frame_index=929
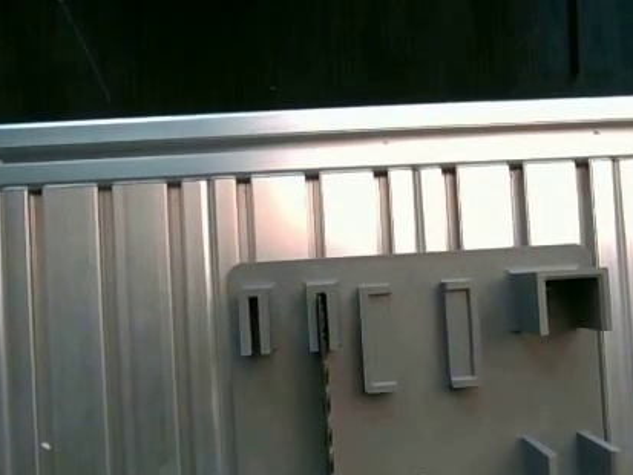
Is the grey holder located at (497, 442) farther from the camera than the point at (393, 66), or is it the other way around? The point at (393, 66)
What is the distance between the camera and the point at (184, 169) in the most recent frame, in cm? Approx. 35.5 centimeters
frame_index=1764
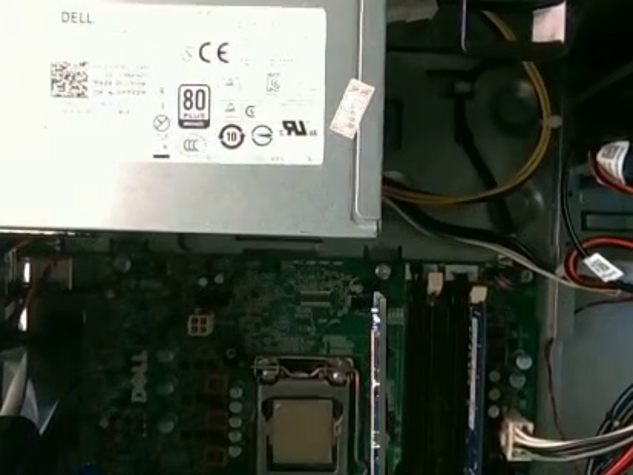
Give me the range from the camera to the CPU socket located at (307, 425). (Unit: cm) Approx. 30.0 centimeters
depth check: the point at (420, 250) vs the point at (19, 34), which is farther The point at (420, 250)
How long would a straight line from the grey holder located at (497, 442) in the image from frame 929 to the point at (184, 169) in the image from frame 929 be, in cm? Approx. 23.7 centimeters
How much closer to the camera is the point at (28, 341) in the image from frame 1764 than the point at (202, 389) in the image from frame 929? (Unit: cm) 11.2 centimeters
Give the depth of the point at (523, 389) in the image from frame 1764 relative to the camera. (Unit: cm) Approx. 30.0 centimeters
